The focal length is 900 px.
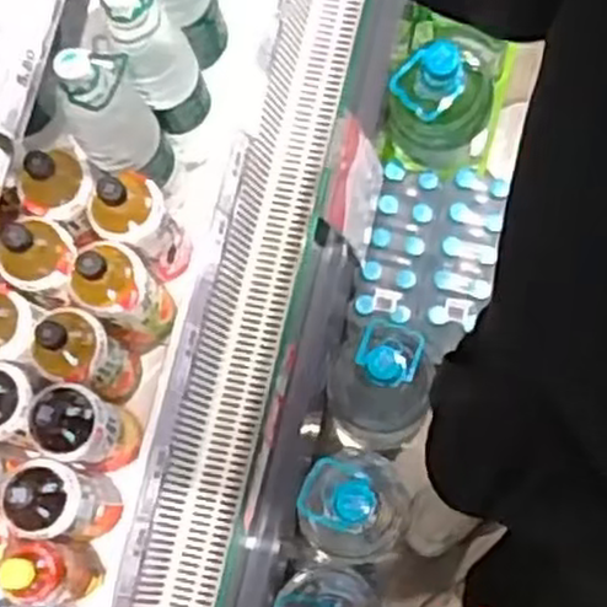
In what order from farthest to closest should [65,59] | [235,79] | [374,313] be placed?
1. [374,313]
2. [235,79]
3. [65,59]

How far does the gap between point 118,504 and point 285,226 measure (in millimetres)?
469

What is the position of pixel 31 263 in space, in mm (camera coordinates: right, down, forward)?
(-312, -43, 1084)

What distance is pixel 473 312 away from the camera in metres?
1.397

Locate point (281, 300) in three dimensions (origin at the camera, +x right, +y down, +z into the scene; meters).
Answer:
(-0.030, -0.002, 1.359)

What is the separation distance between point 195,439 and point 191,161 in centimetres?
39.0

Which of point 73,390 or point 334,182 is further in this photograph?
point 334,182

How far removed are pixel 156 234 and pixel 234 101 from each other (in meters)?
0.323

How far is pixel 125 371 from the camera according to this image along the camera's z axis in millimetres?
1174

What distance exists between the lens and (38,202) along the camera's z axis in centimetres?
111.6

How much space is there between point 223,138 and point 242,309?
0.825ft

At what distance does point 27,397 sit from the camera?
106.1cm

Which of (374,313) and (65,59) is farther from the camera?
(374,313)

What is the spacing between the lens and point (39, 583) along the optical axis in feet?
3.185

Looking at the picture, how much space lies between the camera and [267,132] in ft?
4.470

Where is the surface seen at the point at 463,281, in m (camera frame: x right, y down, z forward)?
(0.255, -0.033, 1.413)

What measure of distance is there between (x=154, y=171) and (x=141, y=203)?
43mm

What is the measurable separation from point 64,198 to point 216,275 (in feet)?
0.784

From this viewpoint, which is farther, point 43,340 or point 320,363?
point 320,363

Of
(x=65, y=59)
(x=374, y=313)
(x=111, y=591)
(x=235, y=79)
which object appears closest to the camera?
(x=65, y=59)

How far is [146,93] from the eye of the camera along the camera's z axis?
1129 mm

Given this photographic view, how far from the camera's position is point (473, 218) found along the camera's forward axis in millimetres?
1470

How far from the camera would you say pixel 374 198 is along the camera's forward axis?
4.981 feet
